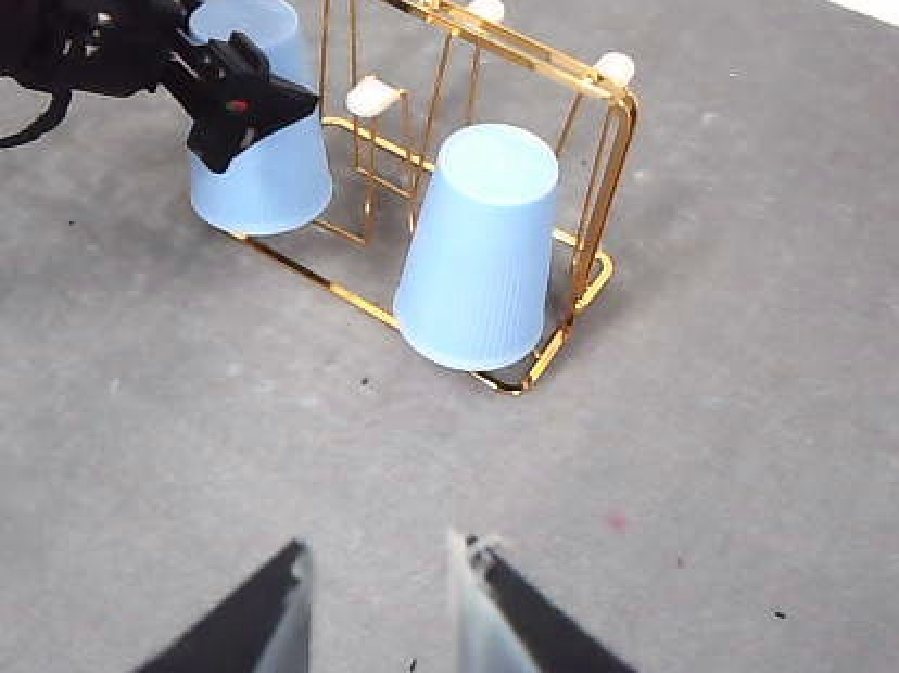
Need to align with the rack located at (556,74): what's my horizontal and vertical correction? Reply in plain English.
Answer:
Depth aside, aligning with the rack located at (556,74) needs a move of 7.3 cm to the right and 3.8 cm up.
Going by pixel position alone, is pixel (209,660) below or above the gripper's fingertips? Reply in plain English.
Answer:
In the 2D image, pixel (209,660) is below the gripper's fingertips.
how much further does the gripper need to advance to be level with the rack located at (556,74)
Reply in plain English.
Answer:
The rack located at (556,74) lies ahead of the gripper tips, along the gripper axis, by 35.3 cm.
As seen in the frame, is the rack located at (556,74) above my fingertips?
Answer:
Yes.
